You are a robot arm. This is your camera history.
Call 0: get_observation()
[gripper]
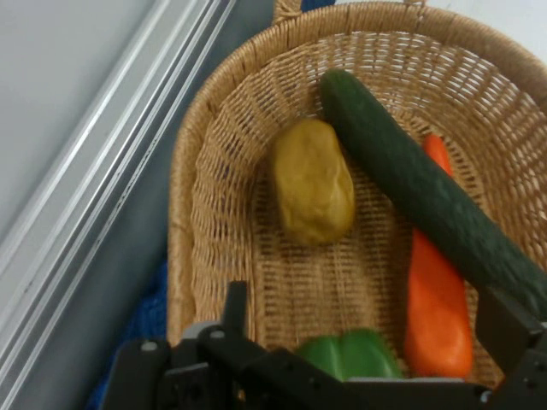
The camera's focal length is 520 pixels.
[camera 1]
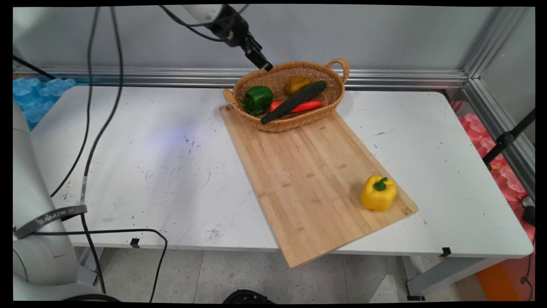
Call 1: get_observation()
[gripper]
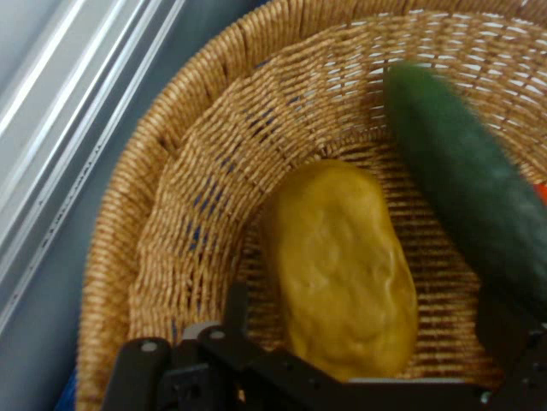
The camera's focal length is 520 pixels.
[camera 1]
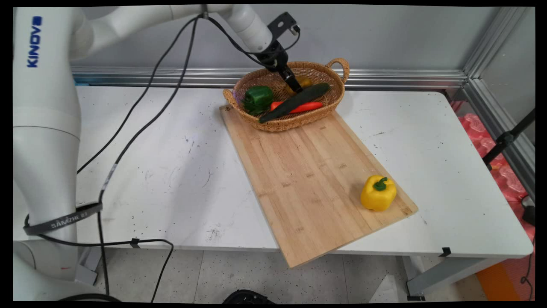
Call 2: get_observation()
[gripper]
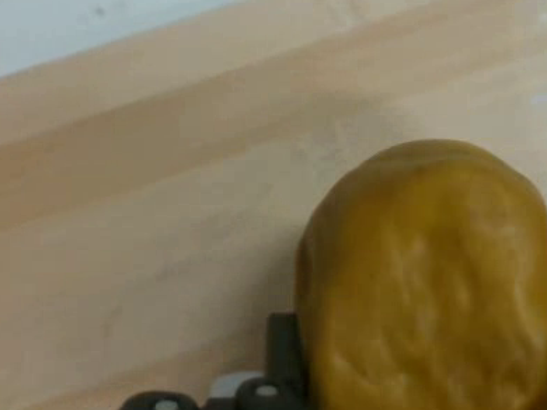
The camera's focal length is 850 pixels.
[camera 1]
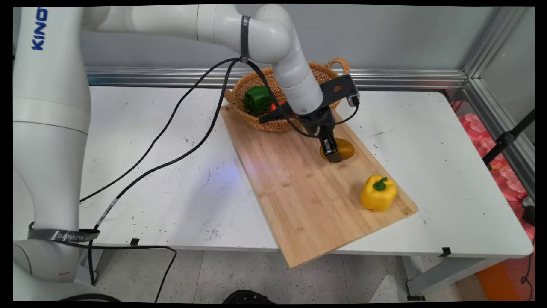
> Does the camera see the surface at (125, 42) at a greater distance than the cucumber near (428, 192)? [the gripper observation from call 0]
Yep.
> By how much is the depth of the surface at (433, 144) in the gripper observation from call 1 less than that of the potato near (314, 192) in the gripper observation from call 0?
11.9 centimetres.
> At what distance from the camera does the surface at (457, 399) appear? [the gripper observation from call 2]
13.9 centimetres.
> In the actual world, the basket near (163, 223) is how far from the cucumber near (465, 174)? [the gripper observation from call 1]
12.3 centimetres.
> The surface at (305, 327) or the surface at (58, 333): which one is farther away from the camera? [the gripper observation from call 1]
The surface at (58, 333).
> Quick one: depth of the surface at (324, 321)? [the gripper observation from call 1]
19.1 centimetres.
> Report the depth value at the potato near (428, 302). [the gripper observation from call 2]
14.2 centimetres.
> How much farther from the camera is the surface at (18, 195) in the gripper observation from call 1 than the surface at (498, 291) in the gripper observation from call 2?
19.5 centimetres.
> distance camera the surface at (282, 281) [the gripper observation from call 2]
23.1 centimetres.
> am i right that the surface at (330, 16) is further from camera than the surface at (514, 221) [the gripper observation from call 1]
Yep.
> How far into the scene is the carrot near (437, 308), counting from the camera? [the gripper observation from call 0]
32.0 centimetres.
